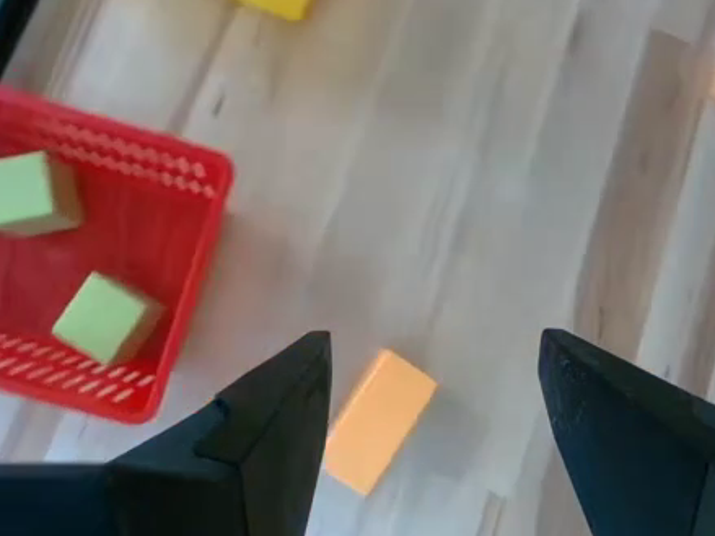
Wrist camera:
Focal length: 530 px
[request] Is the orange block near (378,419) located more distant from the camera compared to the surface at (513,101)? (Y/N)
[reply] N
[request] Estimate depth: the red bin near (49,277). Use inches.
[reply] 10.6 inches
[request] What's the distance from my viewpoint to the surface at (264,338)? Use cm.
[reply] 27.0 centimetres
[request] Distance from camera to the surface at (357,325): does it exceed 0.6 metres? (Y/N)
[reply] N
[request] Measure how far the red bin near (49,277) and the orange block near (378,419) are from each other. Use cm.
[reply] 17.6 centimetres
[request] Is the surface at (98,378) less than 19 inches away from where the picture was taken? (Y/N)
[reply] Y
